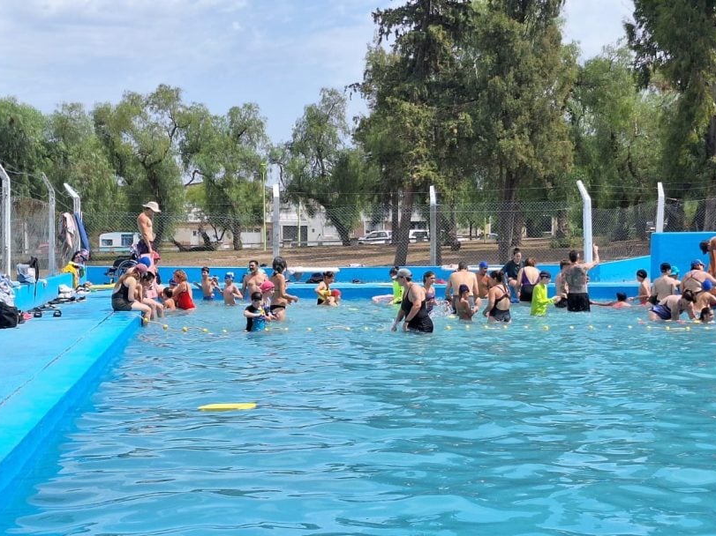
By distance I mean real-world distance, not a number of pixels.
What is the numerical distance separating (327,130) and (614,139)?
1521 centimetres

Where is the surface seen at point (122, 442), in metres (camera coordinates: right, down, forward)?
(-1.75, 1.30, 6.07)

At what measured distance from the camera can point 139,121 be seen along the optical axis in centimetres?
4125

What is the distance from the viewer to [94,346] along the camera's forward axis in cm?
912

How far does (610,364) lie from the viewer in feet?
31.9

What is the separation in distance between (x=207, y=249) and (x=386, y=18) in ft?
37.8

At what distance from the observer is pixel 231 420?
22.3ft

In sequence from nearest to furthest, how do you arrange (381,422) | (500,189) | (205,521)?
(205,521), (381,422), (500,189)

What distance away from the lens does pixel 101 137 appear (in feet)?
133

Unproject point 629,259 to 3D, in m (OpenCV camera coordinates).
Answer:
(7.85, -0.24, 23.62)

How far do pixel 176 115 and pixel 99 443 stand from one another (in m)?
39.0

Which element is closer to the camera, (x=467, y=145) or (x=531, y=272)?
(x=531, y=272)

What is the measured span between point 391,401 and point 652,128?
114ft

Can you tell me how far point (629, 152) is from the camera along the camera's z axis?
38.5 m

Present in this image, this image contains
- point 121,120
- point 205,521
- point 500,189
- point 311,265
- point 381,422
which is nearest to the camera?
point 205,521

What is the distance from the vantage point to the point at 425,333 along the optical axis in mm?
12456

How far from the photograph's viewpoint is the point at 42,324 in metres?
11.3

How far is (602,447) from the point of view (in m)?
5.88

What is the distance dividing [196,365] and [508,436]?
4.77 metres

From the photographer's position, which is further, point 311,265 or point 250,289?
point 311,265

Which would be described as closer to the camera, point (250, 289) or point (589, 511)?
point (589, 511)

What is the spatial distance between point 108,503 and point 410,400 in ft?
11.6

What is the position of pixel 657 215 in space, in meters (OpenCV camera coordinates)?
(7.99, -1.40, 21.85)
